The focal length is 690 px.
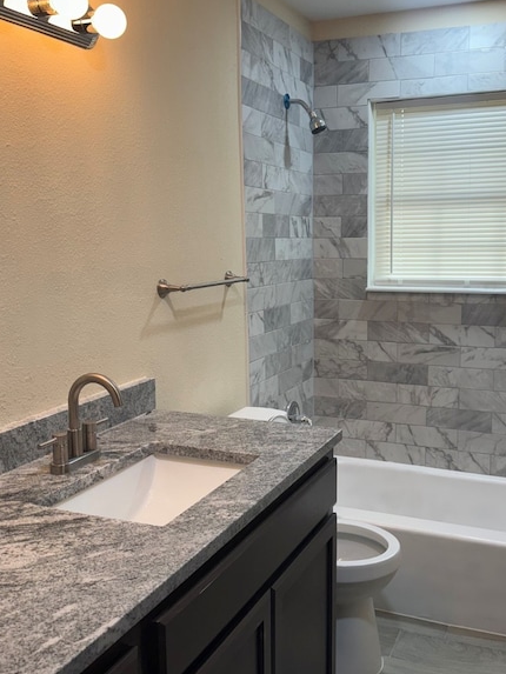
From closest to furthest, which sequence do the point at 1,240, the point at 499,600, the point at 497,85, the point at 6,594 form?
1. the point at 6,594
2. the point at 1,240
3. the point at 499,600
4. the point at 497,85

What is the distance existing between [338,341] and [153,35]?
1.85 m

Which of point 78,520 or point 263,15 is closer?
point 78,520

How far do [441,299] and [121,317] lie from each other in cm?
179

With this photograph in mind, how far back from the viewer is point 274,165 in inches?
120

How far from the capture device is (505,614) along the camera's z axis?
2.57 metres

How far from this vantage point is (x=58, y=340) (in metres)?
1.86

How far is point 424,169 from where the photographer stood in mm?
3327

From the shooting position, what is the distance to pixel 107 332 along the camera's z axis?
2054 millimetres

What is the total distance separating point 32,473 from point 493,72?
2.60m

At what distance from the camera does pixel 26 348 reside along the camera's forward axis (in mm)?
1757

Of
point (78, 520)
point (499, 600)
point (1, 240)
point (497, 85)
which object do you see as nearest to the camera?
point (78, 520)

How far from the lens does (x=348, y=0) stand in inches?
120

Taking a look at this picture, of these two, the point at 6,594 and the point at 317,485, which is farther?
the point at 317,485

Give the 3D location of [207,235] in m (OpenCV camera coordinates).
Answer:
(-0.16, -0.37, 2.54)

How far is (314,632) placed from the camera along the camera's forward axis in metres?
1.84

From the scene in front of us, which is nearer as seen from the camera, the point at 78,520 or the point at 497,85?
the point at 78,520

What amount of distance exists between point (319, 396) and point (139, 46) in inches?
81.5

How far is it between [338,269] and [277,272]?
1.62ft

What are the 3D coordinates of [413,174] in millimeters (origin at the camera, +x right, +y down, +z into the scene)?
(789, -798, 3356)

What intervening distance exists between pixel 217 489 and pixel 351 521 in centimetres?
126

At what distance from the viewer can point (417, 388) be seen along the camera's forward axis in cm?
343

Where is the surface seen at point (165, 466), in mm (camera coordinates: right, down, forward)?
(-230, 342, 1863)
